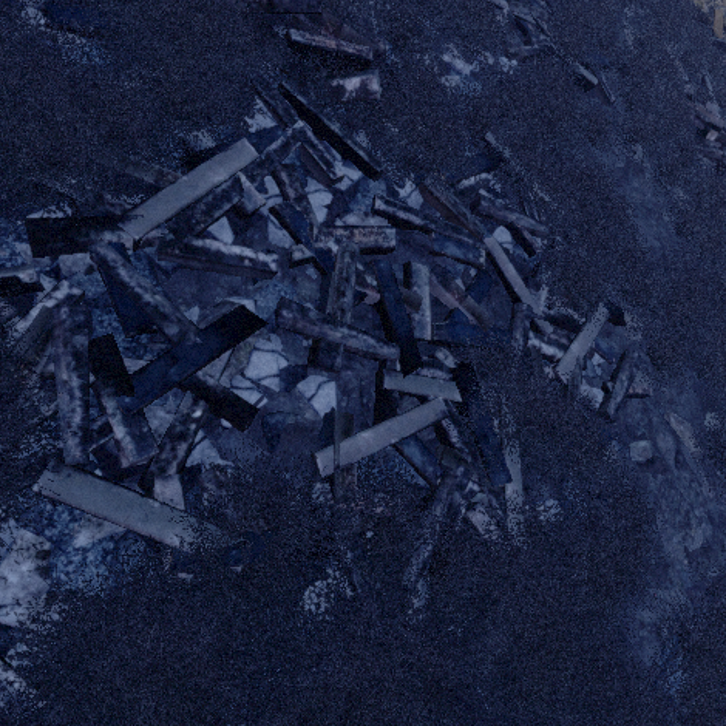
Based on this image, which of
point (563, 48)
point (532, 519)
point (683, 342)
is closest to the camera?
point (532, 519)

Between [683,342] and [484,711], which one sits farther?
[683,342]

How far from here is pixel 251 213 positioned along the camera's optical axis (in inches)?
173

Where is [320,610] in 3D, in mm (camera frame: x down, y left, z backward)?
(1762, 282, -3674)

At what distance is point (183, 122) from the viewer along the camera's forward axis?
4278 millimetres

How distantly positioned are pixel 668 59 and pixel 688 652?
10432mm

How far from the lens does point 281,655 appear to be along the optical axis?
349cm

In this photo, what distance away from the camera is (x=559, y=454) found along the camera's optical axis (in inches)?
195

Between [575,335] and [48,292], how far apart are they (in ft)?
17.0

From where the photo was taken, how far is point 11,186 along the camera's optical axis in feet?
11.8

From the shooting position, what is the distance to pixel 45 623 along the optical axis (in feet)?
9.63

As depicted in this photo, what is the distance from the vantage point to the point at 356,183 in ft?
16.8

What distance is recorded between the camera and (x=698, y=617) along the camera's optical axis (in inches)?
204

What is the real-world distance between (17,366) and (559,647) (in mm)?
4536

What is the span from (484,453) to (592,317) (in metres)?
2.57

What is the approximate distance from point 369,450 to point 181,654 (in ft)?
5.99

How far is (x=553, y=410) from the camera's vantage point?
16.5 feet

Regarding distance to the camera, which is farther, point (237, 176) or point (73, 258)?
point (237, 176)

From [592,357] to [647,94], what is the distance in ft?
18.3

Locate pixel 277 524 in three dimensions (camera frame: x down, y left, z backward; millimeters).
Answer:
(1140, 590, -3658)

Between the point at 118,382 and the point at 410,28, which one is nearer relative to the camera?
the point at 118,382

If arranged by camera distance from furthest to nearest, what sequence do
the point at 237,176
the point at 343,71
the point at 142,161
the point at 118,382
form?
the point at 343,71 → the point at 237,176 → the point at 142,161 → the point at 118,382

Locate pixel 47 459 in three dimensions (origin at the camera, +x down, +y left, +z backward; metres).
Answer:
(0.54, 1.77, -3.00)
